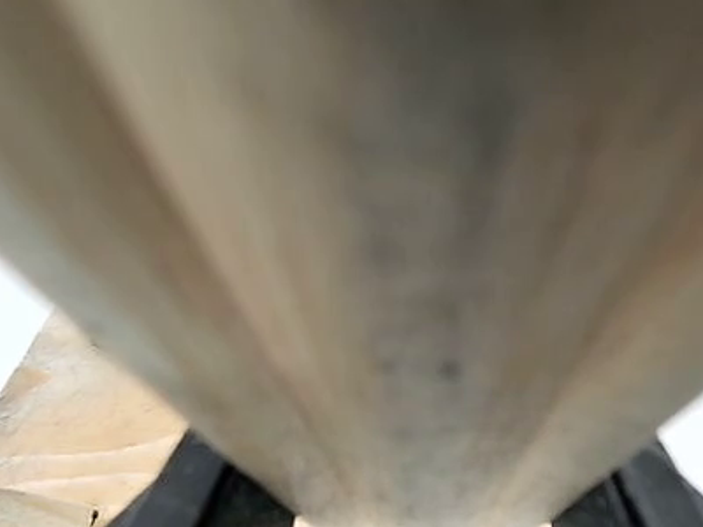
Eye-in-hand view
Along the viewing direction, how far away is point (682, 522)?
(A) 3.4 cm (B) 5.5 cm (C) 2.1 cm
B
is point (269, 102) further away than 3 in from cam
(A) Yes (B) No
B
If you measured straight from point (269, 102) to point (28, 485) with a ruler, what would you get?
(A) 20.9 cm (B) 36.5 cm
A
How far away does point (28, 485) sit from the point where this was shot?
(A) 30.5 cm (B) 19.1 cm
B
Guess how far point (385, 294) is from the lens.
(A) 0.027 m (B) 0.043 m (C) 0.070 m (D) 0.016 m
B
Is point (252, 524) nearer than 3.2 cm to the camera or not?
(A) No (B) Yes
A
